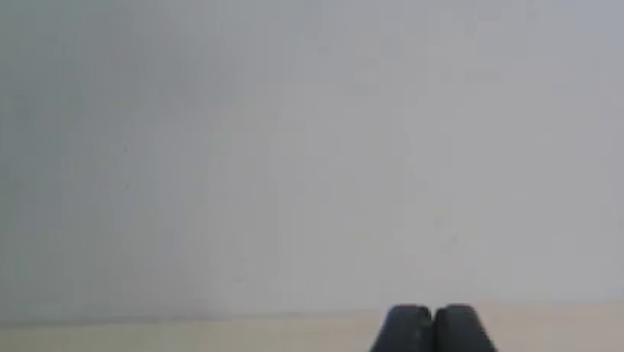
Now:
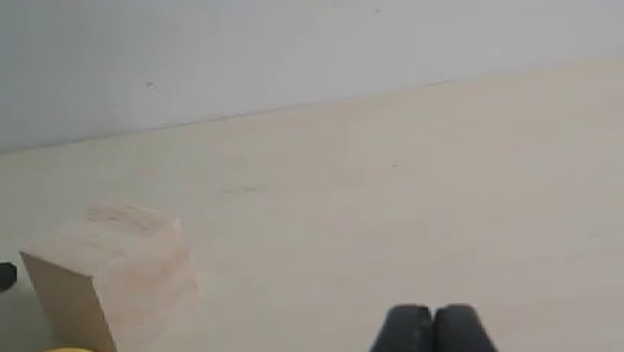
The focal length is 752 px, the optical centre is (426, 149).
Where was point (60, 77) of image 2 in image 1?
[169, 263]
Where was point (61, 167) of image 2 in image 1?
[156, 347]
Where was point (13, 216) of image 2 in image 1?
out of view
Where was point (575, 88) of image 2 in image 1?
out of view
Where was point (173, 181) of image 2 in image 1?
out of view
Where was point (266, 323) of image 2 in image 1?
out of view
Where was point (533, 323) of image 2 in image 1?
out of view
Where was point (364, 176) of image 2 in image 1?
out of view
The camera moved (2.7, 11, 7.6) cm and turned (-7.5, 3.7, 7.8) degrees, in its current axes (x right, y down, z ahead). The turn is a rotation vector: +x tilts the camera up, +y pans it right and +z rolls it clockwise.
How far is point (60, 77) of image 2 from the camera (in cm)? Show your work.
Same point in image 1: (169, 263)
Lens distortion: small
Without the rotation = (169, 263) rotated by (7.5, -3.7, -7.8) degrees = (129, 203)
Disparity in y = 203 - 77 = 126 px
Pixels from centre = 203 - 149 = 54 px
Depth = (focal length × move down - pixels from centre × move ahead) / disparity = (752 × 11 - 54 × 7.6) / 126 = (8272 - 410.4) / 126 = 7861.6 / 126 = 62.4 cm
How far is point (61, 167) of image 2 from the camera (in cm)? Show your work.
Same point in image 1: (156, 347)
Lens distortion: small
Without the rotation = (156, 347) rotated by (7.5, -3.7, -7.8) degrees = (132, 286)
Disparity in y = 286 - 167 = 119 px
Pixels from centre = 286 - 149 = 137 px
Depth = (focal length × move down - pixels from centre × move ahead) / disparity = (752 × 11 - 137 × 7.6) / 119 = (8272 - 1041.2) / 119 = 7230.8 / 119 = 60.8 cm
